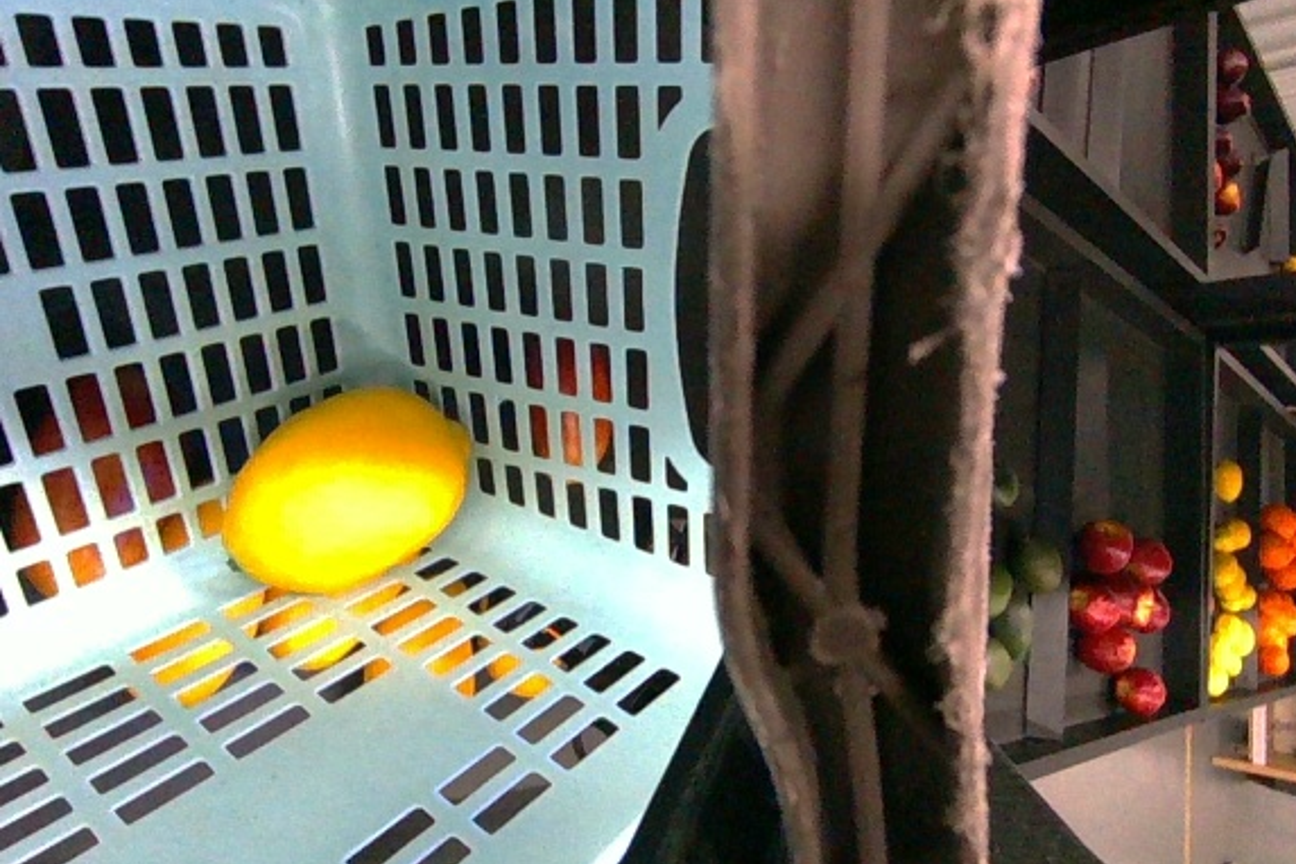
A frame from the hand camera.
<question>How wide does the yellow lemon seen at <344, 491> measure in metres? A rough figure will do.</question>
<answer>0.08 m</answer>
